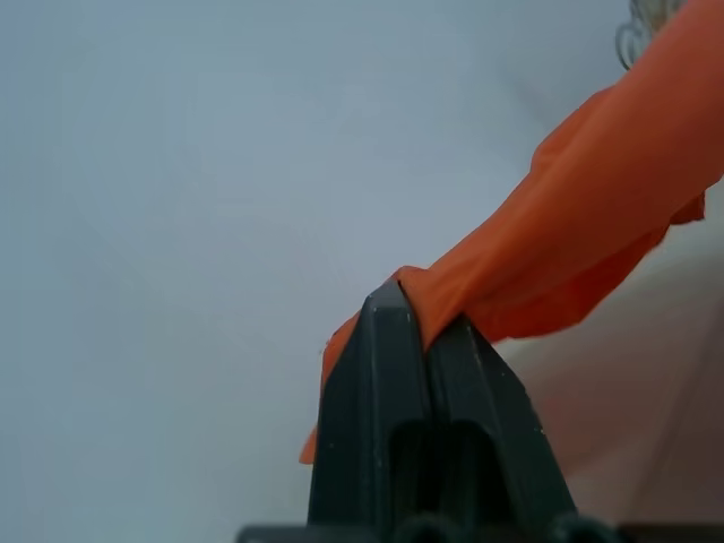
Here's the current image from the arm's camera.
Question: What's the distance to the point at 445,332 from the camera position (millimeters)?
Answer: 71

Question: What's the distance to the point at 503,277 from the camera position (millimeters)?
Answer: 75

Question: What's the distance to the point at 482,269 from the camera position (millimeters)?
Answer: 75

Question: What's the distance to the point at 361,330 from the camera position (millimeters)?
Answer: 72

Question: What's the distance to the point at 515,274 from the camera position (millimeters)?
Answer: 76

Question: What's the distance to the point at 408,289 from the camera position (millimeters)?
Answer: 79

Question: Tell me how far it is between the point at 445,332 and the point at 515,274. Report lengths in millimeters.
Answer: 16

